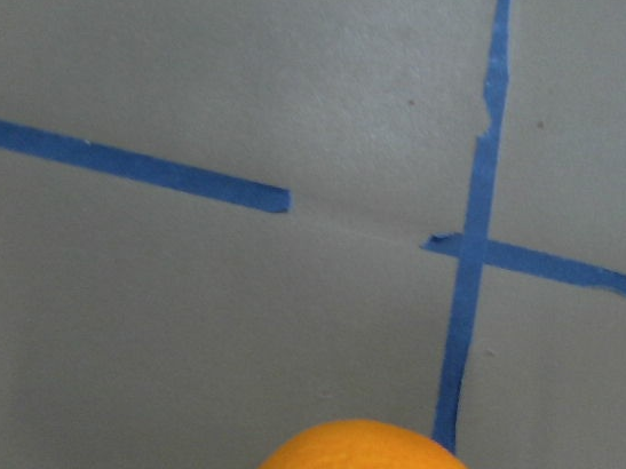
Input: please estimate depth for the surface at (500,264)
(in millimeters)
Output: Somewhere near 203 millimeters.
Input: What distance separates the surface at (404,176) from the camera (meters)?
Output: Approximately 0.204 meters.
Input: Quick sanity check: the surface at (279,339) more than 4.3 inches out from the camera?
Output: Yes
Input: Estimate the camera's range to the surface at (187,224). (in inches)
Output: It's roughly 7.5 inches from the lens.
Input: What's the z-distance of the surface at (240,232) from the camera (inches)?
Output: 7.5 inches, roughly.
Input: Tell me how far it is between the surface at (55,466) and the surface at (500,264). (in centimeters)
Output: ~17.0 centimeters
